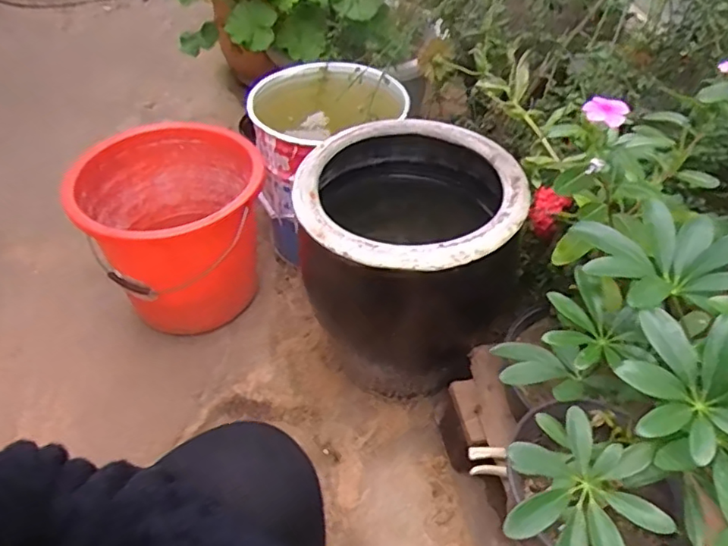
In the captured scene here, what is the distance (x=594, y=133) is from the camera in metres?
0.541

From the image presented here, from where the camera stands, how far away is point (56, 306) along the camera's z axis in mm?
1090

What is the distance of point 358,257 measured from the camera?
0.717 m

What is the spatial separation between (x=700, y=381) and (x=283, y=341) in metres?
0.787

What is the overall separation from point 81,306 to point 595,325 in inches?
37.39

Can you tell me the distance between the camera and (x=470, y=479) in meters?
0.902

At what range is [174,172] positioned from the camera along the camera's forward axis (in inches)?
42.97

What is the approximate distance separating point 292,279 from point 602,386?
783 mm

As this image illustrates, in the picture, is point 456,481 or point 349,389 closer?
point 456,481

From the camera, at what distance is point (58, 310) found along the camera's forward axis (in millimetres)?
1083

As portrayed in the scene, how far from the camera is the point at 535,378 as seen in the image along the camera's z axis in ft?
1.808

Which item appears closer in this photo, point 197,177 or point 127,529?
point 127,529

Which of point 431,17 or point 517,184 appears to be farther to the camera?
point 431,17

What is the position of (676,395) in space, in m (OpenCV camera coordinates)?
(0.226, 0.089, 0.419)

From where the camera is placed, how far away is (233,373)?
3.404ft

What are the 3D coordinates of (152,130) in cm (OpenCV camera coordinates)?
(-37.3, -25.0, 101.6)

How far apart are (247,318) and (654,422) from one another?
0.852 m

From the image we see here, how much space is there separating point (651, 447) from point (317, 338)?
2.438 feet

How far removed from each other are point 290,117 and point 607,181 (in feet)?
2.761

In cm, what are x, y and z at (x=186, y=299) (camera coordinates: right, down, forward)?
(-30.3, 4.6, 98.5)

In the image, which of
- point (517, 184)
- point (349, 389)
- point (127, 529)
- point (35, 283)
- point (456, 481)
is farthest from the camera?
point (35, 283)

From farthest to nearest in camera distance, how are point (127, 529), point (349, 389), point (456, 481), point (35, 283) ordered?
point (35, 283), point (349, 389), point (456, 481), point (127, 529)

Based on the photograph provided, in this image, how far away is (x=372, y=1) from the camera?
118.5 cm
